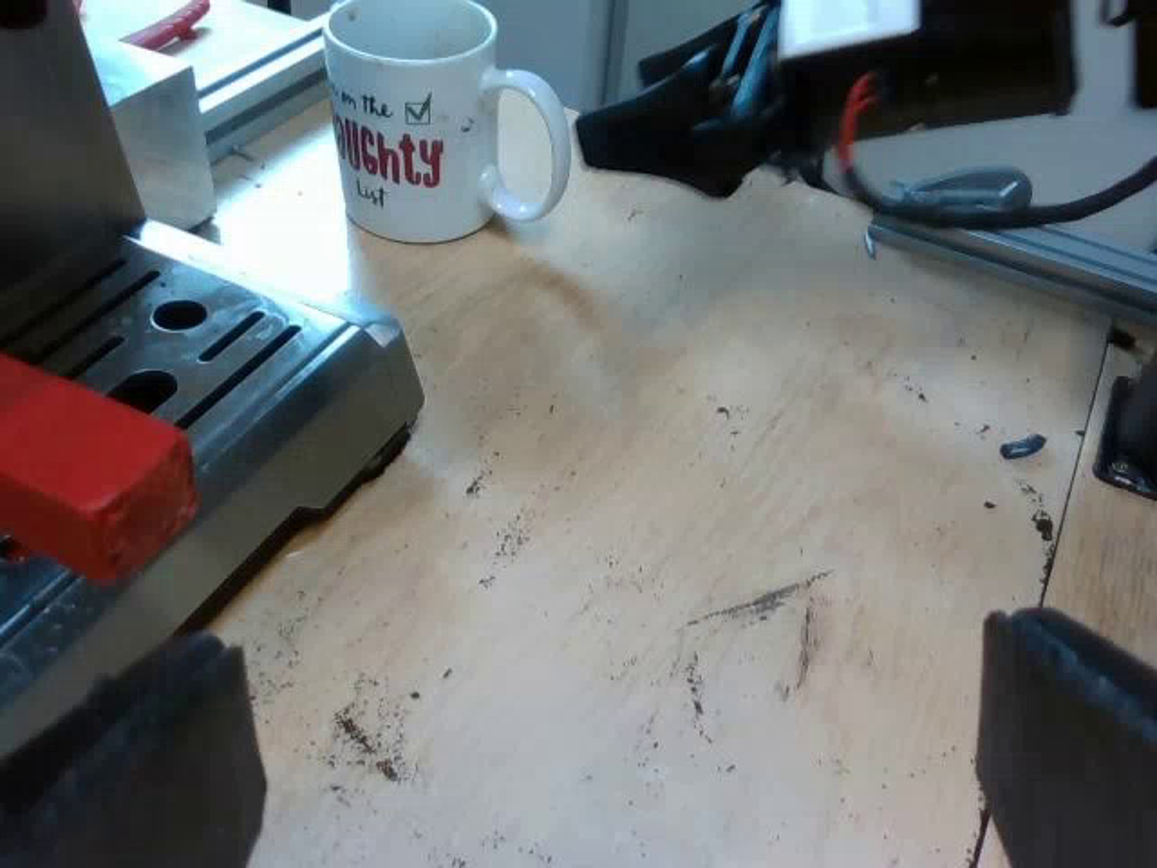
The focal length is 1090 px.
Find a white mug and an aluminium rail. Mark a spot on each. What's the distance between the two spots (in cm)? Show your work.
White mug: at (413, 118), depth ≈ 50.4 cm
Aluminium rail: at (1013, 245), depth ≈ 58.2 cm
Gap across the image ≈ 30.7 cm
Depth gap = 58.2 − 50.4 = 7.8 cm
Straight-line distance = √(gap across the image² + depth gap²) = √(30.7² + 7.8²) = 31.7 cm
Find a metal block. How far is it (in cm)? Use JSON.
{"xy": [158, 127], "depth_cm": 49.1}
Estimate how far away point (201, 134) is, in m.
0.520
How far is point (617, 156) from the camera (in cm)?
45.5
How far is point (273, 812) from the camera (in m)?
0.325
